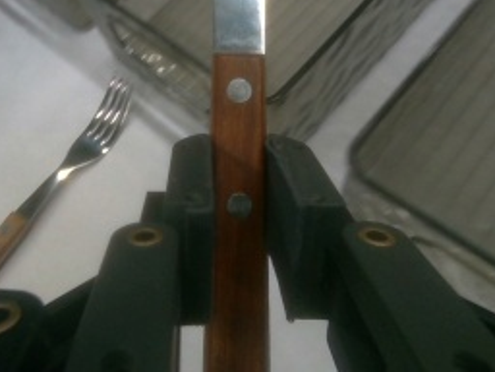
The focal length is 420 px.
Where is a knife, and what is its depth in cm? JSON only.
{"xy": [236, 336], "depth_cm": 8.5}
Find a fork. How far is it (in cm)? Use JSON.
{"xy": [93, 144], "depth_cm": 26.2}
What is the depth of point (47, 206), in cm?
25.3
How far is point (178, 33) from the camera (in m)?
0.30
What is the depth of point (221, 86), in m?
0.09
